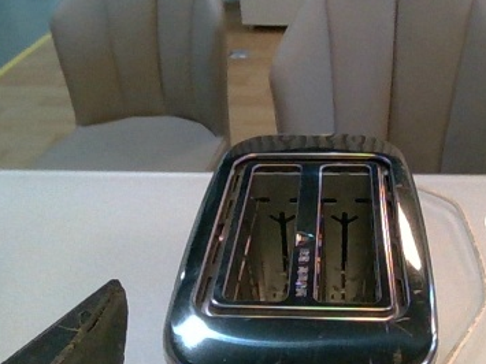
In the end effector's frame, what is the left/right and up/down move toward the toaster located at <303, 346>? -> 1.0 cm to the left, then 14.4 cm down.
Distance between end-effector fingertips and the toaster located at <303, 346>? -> About 19.1 cm.
